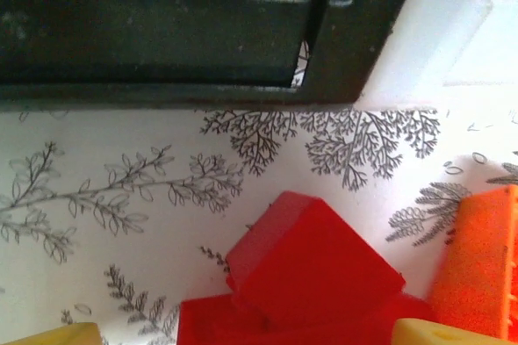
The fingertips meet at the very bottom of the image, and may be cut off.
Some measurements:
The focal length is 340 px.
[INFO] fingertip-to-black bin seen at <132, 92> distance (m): 0.068
